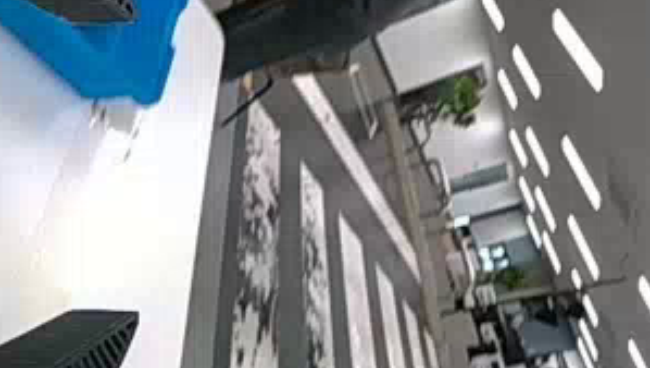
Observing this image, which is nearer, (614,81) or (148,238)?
(148,238)

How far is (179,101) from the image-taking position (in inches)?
26.14

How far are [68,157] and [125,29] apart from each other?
205mm

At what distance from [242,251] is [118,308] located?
1863 mm

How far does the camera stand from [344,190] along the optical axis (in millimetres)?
4368

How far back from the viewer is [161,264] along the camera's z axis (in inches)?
20.58

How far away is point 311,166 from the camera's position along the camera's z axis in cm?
372.7

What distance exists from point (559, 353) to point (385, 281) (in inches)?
167.70

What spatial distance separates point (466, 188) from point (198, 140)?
738.5 centimetres

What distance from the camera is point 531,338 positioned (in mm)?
7308

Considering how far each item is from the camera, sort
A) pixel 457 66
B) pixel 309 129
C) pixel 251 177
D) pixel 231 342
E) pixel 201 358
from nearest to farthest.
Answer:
pixel 201 358, pixel 231 342, pixel 251 177, pixel 309 129, pixel 457 66

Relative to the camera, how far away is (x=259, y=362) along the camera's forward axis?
213.5 centimetres

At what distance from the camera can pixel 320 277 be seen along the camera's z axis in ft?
10.331

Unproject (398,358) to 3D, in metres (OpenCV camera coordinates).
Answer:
(0.650, 1.542, 4.269)

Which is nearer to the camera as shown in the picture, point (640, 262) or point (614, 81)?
point (614, 81)

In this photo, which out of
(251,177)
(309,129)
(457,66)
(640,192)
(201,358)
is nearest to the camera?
(201,358)

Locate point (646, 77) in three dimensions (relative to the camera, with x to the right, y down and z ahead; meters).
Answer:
(2.538, -0.845, 3.733)

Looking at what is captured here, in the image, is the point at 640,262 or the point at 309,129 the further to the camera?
the point at 640,262

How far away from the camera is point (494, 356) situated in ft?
23.932

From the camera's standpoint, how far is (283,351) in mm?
2371

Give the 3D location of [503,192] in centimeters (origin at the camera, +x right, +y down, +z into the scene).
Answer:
(283.0, 13.3, 760.0)

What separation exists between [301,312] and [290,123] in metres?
1.481

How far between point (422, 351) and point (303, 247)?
2832 mm
